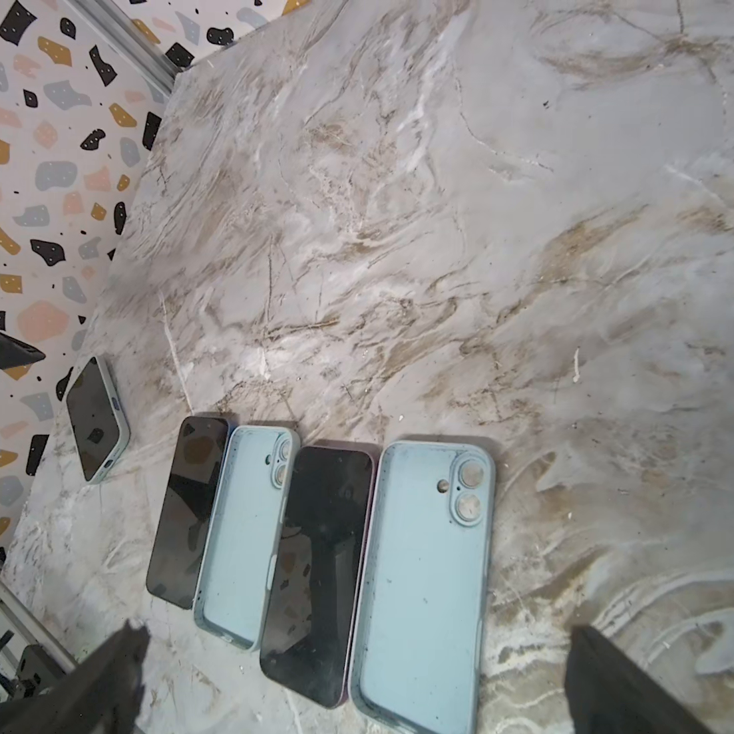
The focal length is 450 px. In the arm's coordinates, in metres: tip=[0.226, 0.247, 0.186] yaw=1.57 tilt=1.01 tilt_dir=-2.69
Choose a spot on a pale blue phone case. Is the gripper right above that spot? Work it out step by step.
Pale blue phone case: at (419, 613)
Spot straight below the gripper: (542, 617)
Gap right in the image ≈ -0.067 m
Gap up in the image ≈ 0.002 m
Image right, in the arm's axes = (cos(yaw), sin(yaw)) = (cos(1.57), sin(1.57)) = (0.001, 1.000)
Image up, in the arm's axes = (-sin(yaw), cos(yaw)) = (-1.000, 0.001)
Move = gap right · image right + gap up · image up = -0.067 · (0.001, 1.000) + 0.002 · (-1.000, 0.001) = (-0.002, -0.067) m
New position = tip + move = (0.226, 0.247) + (-0.002, -0.067) = (0.224, 0.180) m
Distance to move = √((-0.002)² + (-0.067)²) = 0.067 m
Lined up (within 0.02 m)? 0.067 ≥ 0.02, so no
